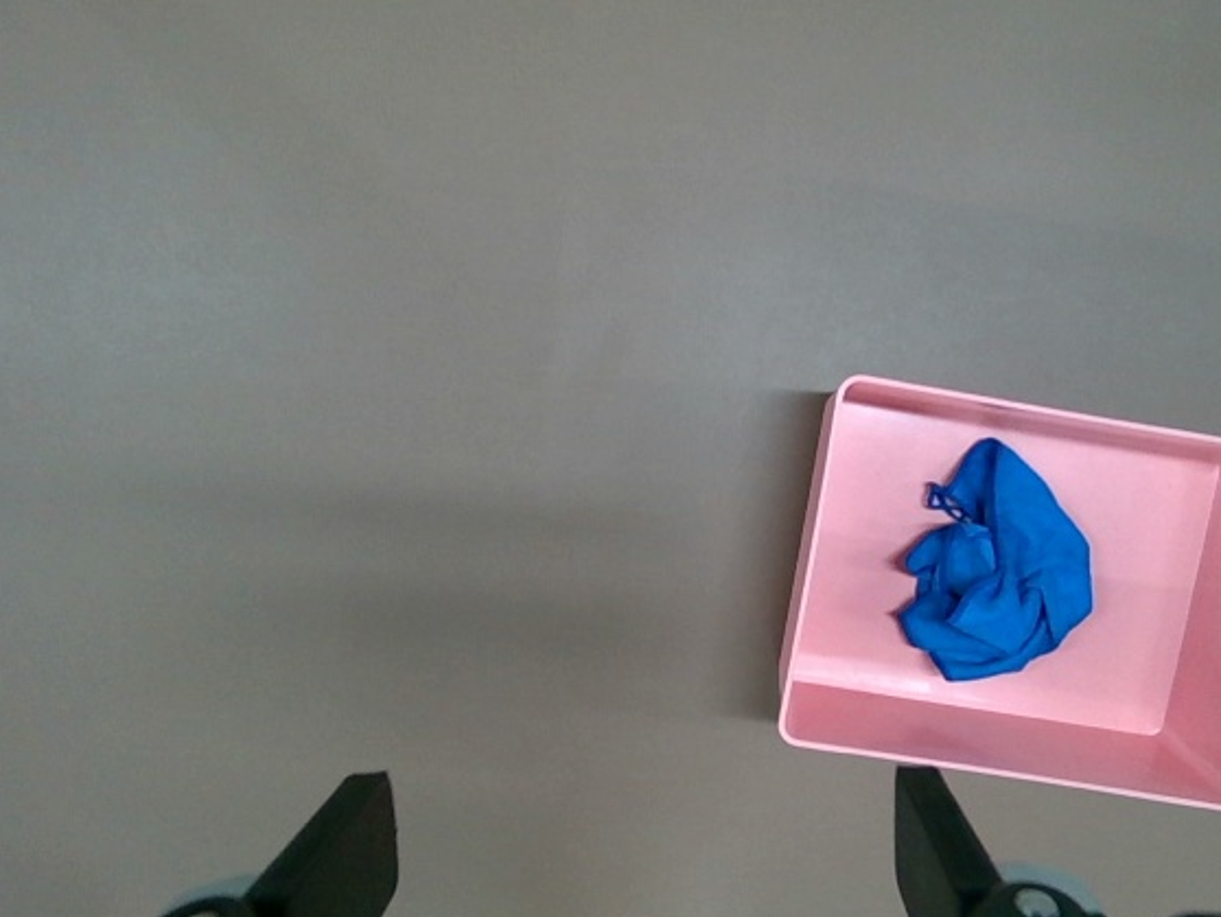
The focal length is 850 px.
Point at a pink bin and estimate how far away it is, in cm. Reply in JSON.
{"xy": [1156, 703], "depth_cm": 65.3}
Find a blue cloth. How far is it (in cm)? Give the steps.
Location: (1005, 572)
Edges: (916, 644), (1055, 504)
Size in pixels = √((1055 − 916)² + (644 − 504)²) = 197 px
Physical size ≈ 14.4 cm
Distance from the camera = focal length × physical size / size in pixels = 850 × 14.4 / 197 = 62.1 cm
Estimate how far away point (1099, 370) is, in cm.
63.1
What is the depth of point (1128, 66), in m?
0.609
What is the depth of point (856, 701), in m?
0.633
